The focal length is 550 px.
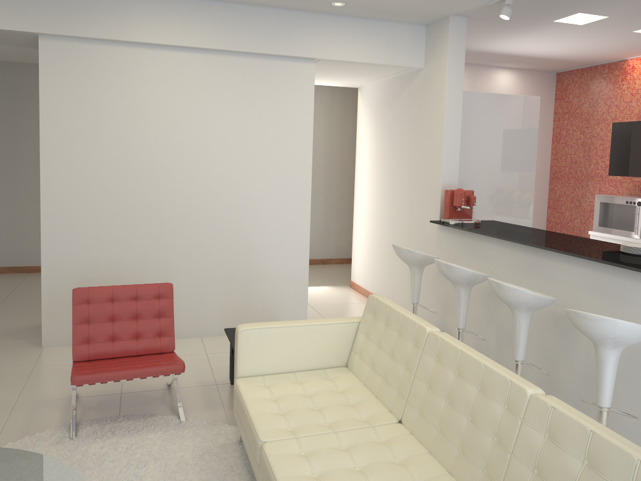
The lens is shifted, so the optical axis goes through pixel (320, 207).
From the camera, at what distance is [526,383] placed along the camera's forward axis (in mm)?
2182

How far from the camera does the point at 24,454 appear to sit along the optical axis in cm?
250

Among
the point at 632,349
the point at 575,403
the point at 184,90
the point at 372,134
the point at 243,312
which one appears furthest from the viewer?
the point at 372,134

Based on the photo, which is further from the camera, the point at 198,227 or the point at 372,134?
the point at 372,134

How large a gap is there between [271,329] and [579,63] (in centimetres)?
628

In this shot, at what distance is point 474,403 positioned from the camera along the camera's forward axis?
7.74 feet

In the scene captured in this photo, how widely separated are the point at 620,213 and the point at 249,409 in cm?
550

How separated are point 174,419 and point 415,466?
191 cm

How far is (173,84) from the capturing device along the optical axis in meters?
5.14

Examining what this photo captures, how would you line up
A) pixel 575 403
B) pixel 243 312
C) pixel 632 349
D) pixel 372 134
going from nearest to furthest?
pixel 632 349
pixel 575 403
pixel 243 312
pixel 372 134

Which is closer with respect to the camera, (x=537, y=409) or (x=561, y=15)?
(x=537, y=409)

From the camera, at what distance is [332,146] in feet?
30.4

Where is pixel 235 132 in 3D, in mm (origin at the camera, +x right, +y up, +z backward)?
(-819, 727, -5350)

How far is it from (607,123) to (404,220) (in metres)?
3.37

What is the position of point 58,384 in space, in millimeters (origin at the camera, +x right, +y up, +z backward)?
(-1995, -1348, -4220)

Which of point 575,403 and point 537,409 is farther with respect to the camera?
point 575,403

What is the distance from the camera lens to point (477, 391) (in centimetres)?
238

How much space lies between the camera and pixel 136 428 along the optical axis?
11.7 feet

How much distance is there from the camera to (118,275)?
514cm

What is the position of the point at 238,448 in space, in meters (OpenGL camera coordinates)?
(-0.50, -1.46, -3.36)

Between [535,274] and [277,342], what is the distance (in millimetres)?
2037

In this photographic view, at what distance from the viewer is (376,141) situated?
6.97m

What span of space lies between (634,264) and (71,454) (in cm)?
351
